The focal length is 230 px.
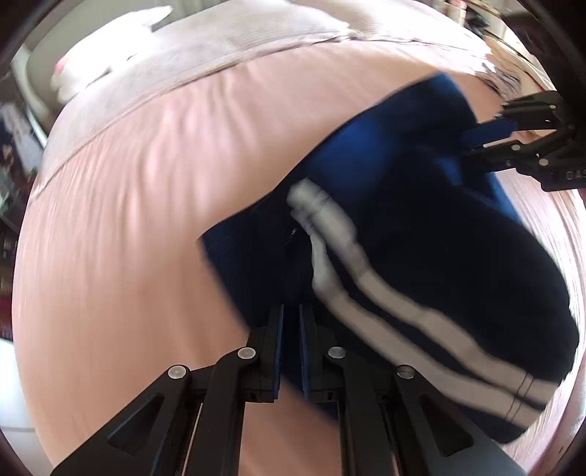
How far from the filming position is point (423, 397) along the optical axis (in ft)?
0.182

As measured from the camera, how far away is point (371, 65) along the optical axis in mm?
303

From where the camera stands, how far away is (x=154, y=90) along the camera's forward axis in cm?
33.2

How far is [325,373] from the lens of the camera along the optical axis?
73mm

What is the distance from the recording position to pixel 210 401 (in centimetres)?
5.4

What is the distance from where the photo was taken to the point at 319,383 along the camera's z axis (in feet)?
0.221

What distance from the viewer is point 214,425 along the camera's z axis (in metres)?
0.044

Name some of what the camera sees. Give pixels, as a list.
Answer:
- pink bed sheet (128, 219)
- dark blue garment (421, 238)

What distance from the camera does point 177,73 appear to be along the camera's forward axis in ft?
1.115
